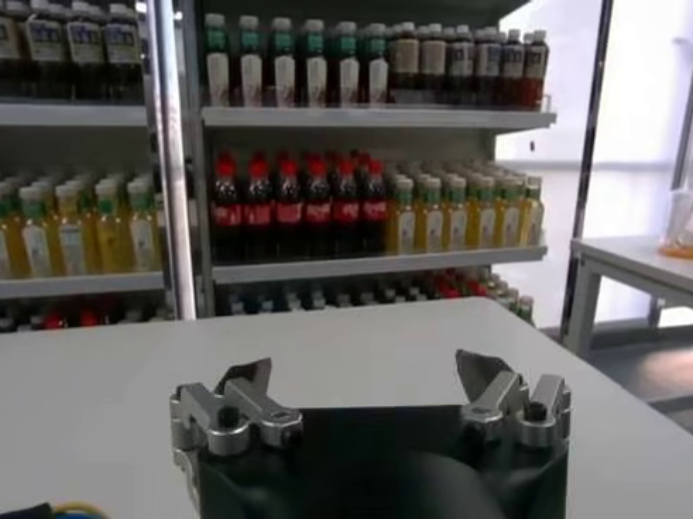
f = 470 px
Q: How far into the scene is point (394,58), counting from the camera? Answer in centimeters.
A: 111.2
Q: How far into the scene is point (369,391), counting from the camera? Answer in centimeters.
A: 46.8
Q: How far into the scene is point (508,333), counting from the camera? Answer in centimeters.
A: 60.2
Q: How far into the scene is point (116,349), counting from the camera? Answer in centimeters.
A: 54.7
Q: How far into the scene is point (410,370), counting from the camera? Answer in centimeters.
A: 50.8
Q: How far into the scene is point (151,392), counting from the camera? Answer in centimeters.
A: 46.2
